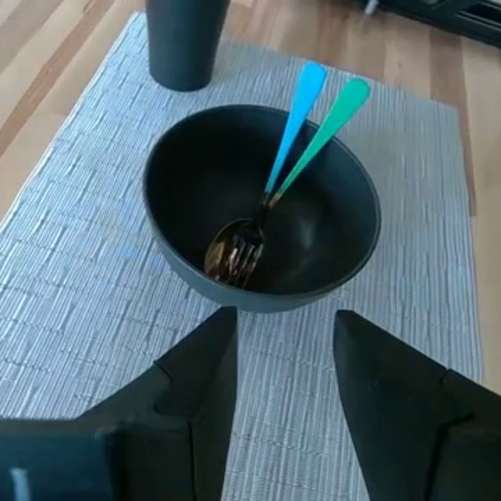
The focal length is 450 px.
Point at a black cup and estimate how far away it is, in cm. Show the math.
Position in the image: (171, 25)
Edges: (149, 45), (217, 45)
Size in pixels = 217 - 149 = 68 px
Real size ≈ 6.1 cm
Depth = focal length * real size / size in pixels = 450 * 6.1 / 68 = 40.4 cm
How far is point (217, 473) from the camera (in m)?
0.078
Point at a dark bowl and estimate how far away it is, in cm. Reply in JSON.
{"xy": [209, 166], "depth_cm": 33.6}
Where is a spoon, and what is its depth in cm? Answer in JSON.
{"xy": [233, 255], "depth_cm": 32.0}
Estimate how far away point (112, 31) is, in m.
0.454
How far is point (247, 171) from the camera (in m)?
0.350
